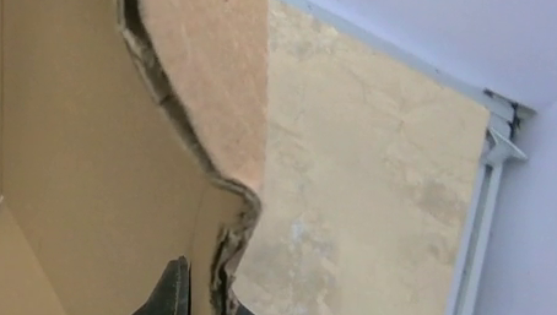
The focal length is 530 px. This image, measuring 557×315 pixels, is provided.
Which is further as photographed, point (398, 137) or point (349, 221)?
point (398, 137)

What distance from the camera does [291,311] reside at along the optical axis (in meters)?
0.470

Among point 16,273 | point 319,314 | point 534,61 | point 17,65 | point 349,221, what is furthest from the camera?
point 534,61

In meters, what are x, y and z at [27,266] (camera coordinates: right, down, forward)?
(-0.174, 0.076, 0.348)

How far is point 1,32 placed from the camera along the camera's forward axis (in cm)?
26.5

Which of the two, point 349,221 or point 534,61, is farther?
point 534,61

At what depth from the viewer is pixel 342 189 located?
0.543 meters

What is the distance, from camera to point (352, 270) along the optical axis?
19.98 inches

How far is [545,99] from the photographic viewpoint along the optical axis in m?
0.672

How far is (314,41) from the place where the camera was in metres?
0.620

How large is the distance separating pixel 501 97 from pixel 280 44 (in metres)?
0.286

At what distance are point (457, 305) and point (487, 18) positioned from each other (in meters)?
0.307

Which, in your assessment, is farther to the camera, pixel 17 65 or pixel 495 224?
pixel 495 224

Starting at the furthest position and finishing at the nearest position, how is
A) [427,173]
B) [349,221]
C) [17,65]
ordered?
[427,173], [349,221], [17,65]

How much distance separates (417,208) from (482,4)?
231 mm

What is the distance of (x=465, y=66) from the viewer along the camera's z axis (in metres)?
0.674

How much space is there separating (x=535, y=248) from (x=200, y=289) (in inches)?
20.38

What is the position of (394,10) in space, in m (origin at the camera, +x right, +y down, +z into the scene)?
(0.132, -0.171, 0.642)

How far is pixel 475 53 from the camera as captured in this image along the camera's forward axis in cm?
65.3

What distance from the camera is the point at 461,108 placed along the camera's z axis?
64.4cm

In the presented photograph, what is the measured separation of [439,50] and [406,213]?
224mm

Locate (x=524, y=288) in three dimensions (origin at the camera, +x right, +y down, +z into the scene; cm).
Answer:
(22.7, 12.3, 53.3)

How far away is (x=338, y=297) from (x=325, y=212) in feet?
0.265
